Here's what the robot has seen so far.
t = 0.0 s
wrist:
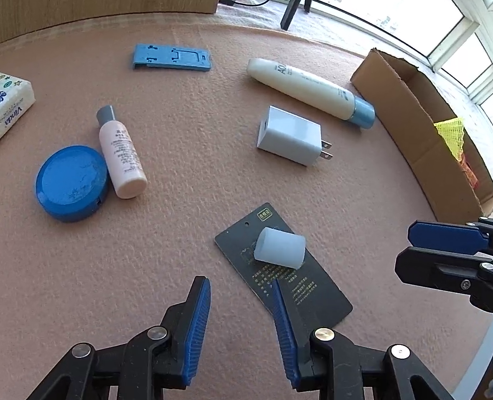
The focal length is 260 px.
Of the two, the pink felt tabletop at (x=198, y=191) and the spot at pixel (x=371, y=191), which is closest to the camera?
The pink felt tabletop at (x=198, y=191)
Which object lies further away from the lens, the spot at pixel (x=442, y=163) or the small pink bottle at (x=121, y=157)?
The spot at pixel (x=442, y=163)
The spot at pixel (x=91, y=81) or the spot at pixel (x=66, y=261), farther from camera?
The spot at pixel (x=91, y=81)
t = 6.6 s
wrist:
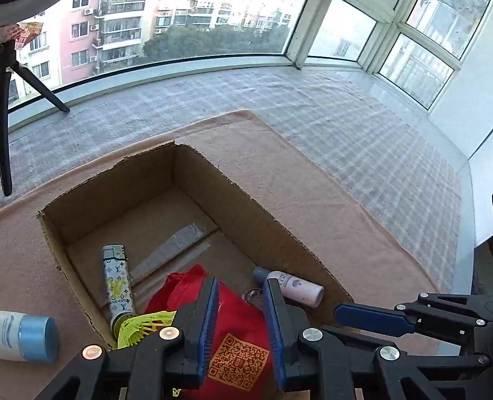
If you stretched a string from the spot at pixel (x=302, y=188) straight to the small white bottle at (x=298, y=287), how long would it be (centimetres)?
18.3 cm
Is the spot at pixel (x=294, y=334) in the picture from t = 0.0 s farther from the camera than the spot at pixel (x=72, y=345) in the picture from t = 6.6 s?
No
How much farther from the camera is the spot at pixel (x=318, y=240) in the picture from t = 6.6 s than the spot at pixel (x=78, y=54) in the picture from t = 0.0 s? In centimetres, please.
12.3 cm
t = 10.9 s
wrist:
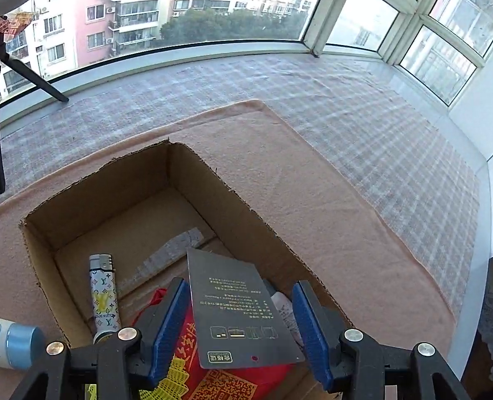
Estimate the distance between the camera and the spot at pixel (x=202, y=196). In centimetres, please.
24.5 cm
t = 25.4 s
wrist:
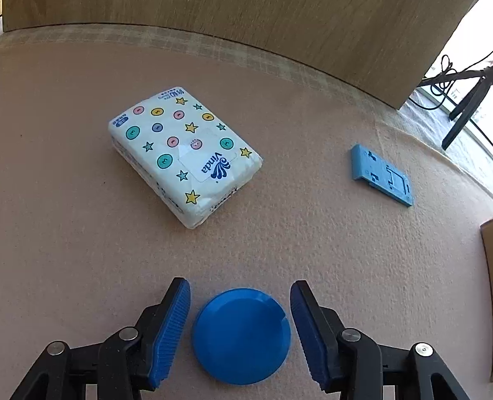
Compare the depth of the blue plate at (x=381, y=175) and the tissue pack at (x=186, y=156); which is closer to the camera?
The tissue pack
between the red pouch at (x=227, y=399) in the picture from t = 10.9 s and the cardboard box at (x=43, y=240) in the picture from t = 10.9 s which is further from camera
The cardboard box
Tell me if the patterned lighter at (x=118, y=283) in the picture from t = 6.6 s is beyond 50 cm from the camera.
No
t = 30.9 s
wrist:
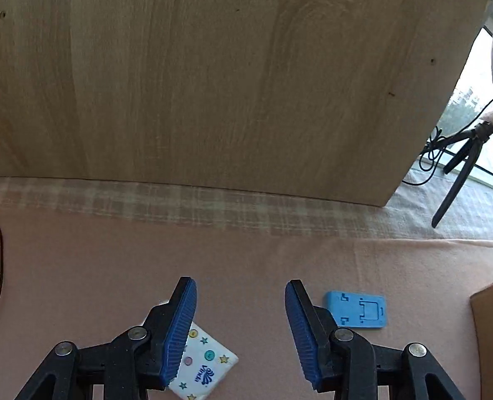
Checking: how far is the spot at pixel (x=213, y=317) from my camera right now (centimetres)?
20.4 cm
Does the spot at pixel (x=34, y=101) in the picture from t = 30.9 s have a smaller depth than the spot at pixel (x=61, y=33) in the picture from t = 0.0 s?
Yes
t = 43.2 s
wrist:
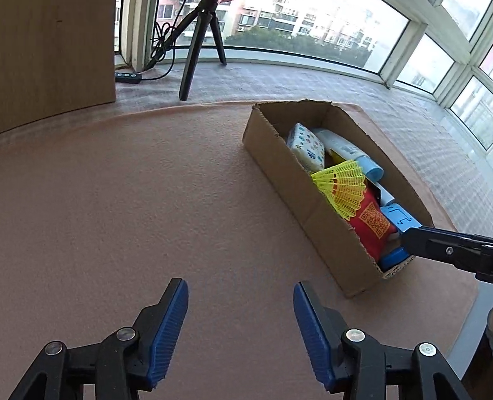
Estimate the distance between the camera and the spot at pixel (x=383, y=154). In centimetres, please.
34.4 cm
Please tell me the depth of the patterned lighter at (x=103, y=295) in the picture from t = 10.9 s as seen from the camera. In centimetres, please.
17.7 cm
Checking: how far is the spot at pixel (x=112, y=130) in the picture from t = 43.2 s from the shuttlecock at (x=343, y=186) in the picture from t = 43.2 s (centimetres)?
31.0 cm
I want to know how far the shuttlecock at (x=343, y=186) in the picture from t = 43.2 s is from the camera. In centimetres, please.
27.9 cm
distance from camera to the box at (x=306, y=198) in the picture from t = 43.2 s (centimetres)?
27.4 cm
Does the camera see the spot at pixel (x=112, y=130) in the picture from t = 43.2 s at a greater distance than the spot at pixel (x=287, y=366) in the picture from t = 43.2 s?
Yes
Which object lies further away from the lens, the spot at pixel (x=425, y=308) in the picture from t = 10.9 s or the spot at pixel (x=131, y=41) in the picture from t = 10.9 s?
The spot at pixel (x=131, y=41) in the picture from t = 10.9 s
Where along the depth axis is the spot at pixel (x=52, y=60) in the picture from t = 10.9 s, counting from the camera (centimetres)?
29.5 cm
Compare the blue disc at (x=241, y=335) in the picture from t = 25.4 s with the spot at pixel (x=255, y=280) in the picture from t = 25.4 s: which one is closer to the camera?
The blue disc at (x=241, y=335) in the picture from t = 25.4 s
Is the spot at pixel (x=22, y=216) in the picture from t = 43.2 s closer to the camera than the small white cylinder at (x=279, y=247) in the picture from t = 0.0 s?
No
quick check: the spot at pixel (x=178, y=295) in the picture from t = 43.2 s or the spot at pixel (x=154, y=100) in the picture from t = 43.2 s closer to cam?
The spot at pixel (x=178, y=295) in the picture from t = 43.2 s
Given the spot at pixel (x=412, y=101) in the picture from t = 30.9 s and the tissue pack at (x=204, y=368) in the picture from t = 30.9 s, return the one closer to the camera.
The tissue pack at (x=204, y=368) in the picture from t = 30.9 s
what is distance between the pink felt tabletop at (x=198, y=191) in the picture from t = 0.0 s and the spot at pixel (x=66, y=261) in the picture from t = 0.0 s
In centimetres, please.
9.6 cm
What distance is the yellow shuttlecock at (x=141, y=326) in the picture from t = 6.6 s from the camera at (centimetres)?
14.0 cm
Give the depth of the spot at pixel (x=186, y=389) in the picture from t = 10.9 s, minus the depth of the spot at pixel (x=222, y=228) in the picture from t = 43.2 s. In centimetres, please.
-14.3 cm
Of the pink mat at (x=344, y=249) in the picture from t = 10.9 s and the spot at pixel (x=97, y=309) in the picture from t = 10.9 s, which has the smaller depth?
The spot at pixel (x=97, y=309) in the picture from t = 10.9 s
